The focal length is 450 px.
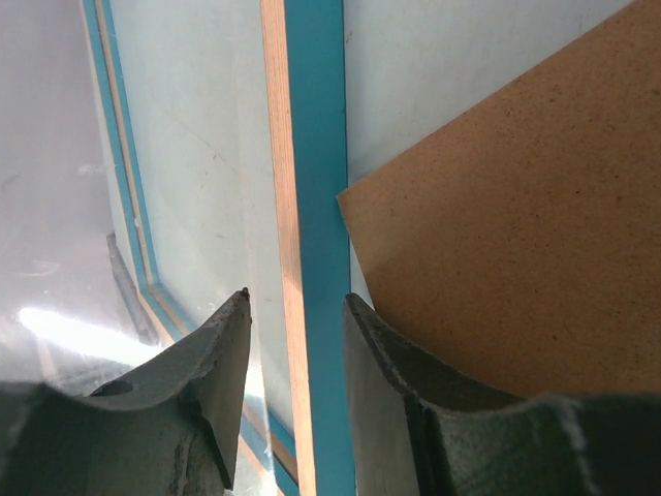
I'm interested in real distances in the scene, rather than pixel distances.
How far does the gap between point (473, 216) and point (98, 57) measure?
42.8 centimetres

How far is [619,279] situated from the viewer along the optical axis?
3.41 inches

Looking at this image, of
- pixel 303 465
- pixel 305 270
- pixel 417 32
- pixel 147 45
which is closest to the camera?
pixel 417 32

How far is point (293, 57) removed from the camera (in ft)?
0.39

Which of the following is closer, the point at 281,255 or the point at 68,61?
the point at 281,255

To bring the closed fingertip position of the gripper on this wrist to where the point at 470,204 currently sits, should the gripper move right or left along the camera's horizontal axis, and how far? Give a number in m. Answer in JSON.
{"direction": "right", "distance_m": 0.045}

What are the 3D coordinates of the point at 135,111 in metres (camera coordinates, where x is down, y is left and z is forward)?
(-0.116, 0.165, 0.364)

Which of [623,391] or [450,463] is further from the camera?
[623,391]

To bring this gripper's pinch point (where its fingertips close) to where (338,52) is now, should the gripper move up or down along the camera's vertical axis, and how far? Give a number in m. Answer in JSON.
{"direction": "up", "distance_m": 0.073}

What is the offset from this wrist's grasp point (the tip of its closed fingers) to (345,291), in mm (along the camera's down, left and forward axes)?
(-2, -17, 2)

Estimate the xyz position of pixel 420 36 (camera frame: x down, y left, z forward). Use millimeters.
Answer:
(-52, -22, 111)

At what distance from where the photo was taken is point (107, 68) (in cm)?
39.8

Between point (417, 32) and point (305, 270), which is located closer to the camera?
point (417, 32)

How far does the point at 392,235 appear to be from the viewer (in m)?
0.13

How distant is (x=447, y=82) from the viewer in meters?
0.11

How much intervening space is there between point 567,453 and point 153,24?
31.9cm

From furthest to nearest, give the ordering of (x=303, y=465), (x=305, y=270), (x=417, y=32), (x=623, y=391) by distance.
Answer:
(x=303, y=465) → (x=305, y=270) → (x=417, y=32) → (x=623, y=391)

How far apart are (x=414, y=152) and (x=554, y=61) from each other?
39 mm

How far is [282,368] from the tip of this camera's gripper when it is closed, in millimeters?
91

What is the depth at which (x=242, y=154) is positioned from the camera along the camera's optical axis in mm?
210

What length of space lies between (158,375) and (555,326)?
8.3 cm

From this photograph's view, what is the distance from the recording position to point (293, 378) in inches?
6.20

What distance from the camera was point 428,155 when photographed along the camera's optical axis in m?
0.12

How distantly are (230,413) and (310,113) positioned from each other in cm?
8.3

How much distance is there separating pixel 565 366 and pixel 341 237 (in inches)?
2.83

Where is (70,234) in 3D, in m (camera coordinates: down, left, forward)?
(-0.021, 0.399, 0.654)

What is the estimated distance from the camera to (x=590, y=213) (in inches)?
3.46
